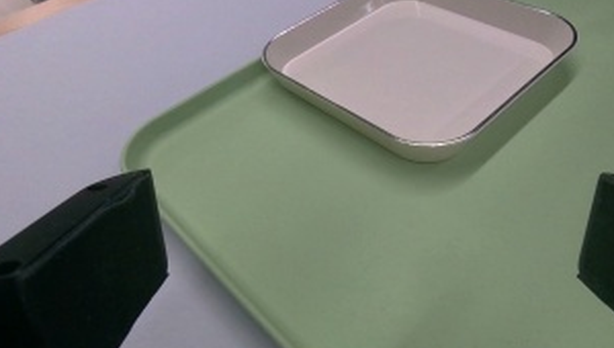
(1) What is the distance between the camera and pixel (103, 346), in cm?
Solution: It's roughly 7.5 cm from the lens.
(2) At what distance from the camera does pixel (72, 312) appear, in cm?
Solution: I'd say 6.9 cm.
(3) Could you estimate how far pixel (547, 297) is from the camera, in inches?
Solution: It's about 6.6 in away.
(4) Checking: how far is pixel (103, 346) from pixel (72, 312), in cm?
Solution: 1.0 cm
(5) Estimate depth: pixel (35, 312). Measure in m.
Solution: It's roughly 0.062 m from the lens.
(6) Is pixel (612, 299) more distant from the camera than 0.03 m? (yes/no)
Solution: yes
